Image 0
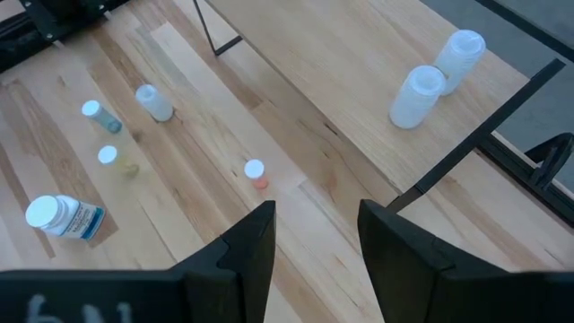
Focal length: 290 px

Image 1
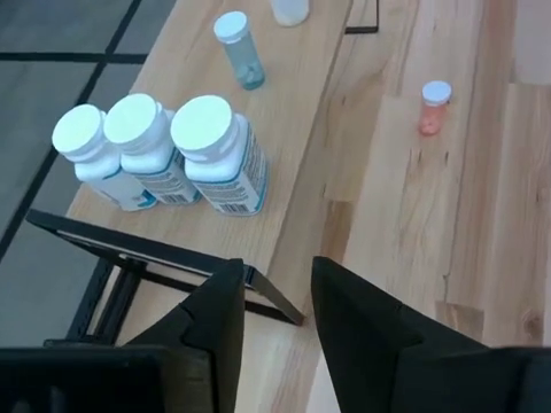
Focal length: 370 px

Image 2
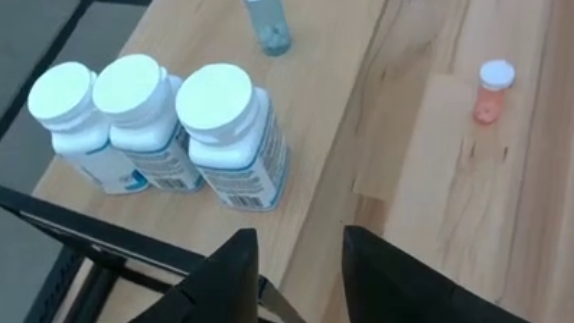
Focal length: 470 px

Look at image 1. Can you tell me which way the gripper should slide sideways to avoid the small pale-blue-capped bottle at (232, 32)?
Right
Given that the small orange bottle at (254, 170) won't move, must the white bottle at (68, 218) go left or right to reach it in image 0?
Right
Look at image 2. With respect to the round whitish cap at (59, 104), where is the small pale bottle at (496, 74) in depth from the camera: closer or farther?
Farther
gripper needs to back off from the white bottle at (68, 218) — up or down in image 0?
Up
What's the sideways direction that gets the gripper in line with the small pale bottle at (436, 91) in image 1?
Right
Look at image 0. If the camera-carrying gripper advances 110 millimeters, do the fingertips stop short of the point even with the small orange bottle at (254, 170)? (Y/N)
Y
